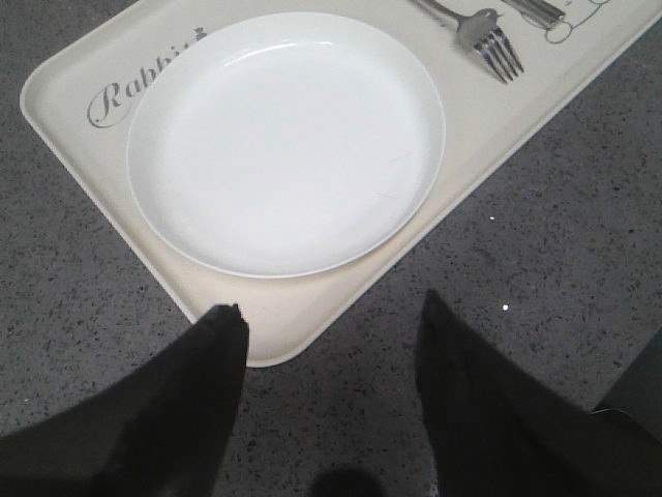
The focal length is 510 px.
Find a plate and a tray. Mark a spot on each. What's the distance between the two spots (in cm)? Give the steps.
Plate: at (286, 149), depth ≈ 30.8 cm
Tray: at (79, 98), depth ≈ 34.4 cm
Difference across the image ≈ 14.7 cm
Depth difference = 34.4 − 30.8 = 3.6 cm
Total distance = √(difference across the image² + depth difference²) = √(14.7² + 3.6²) = 15.1 cm
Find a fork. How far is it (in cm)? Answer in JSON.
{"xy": [479, 33], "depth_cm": 32.7}
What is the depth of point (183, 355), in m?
0.09
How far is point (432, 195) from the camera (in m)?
0.29
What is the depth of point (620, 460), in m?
0.06
